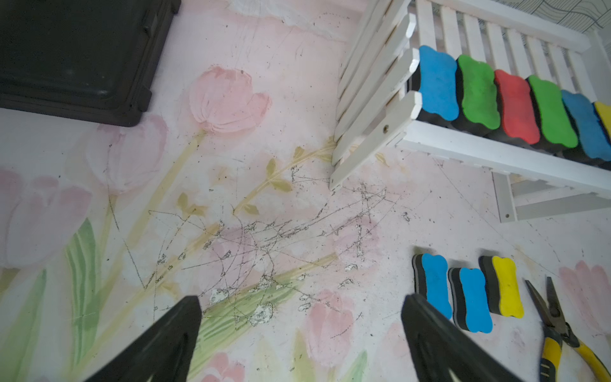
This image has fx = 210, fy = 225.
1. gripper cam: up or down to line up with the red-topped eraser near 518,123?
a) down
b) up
b
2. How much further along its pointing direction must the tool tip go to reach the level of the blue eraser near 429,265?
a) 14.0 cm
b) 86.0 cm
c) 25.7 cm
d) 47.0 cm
a
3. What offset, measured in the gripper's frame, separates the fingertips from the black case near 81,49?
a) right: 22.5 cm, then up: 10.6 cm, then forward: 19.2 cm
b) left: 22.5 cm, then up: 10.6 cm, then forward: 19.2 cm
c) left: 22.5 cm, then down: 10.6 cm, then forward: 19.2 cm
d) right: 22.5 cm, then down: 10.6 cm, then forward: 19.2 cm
b
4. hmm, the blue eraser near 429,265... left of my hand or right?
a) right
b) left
a
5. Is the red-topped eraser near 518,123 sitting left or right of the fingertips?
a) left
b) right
b
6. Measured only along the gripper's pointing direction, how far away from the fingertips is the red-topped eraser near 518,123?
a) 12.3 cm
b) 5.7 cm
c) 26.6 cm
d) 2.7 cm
a
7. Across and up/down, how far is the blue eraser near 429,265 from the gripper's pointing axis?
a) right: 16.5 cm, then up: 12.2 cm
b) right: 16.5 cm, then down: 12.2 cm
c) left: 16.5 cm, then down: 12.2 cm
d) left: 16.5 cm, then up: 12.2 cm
b
